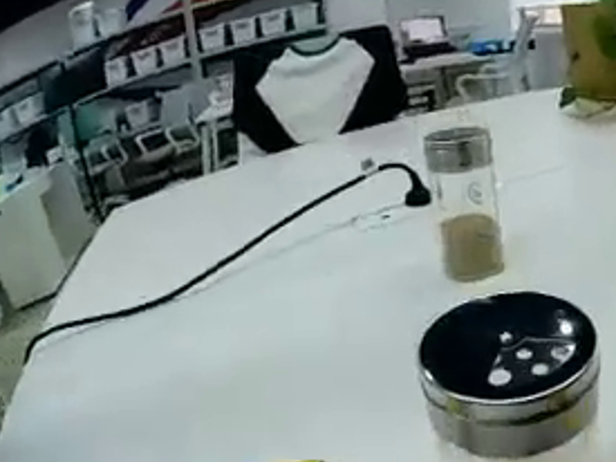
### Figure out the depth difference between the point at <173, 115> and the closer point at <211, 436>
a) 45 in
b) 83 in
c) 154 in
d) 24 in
c

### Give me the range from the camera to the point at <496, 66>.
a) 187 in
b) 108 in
b

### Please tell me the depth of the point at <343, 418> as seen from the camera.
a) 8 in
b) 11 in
b

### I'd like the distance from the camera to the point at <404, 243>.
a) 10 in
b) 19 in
b

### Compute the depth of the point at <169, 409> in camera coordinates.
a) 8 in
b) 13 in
b

